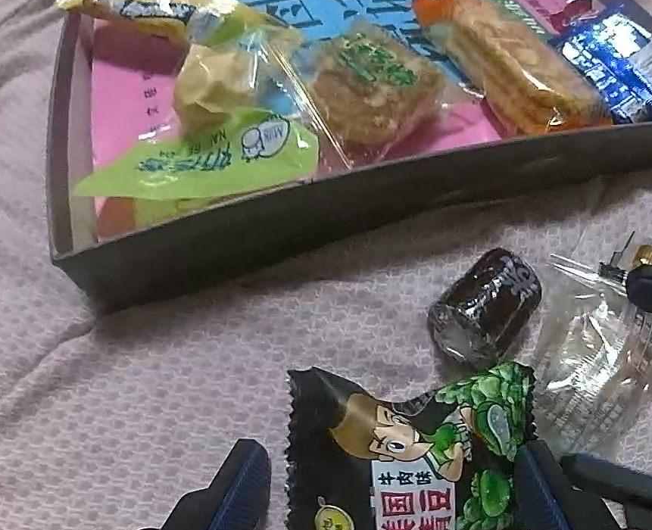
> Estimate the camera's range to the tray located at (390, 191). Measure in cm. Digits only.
13.6
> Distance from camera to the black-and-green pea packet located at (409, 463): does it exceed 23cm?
no
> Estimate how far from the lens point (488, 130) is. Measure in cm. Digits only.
17.7
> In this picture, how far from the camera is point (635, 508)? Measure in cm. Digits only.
8.1
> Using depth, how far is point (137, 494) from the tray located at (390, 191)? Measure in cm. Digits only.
11.2
